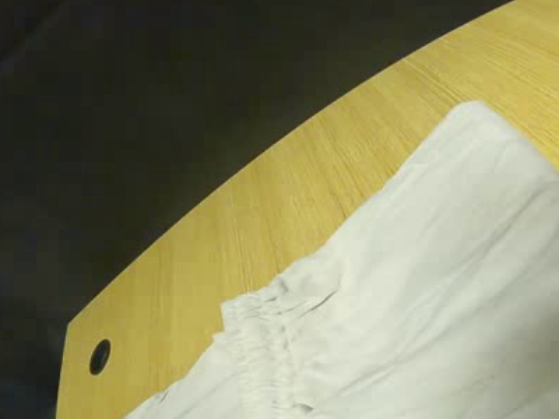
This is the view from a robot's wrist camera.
What's the z-distance of the elastic waistband near column 267, row 383 from the camera? Tell me briefly.
=> Roughly 26.9 centimeters from the viewpoint.
Which is farther from the spot the photo was taken from, point column 48, row 214 or point column 366, row 24? Tell me briefly.
=> I'd go with point column 48, row 214.
Camera distance of point column 155, row 109? Tell me briefly.
=> It's about 50.1 centimeters away.
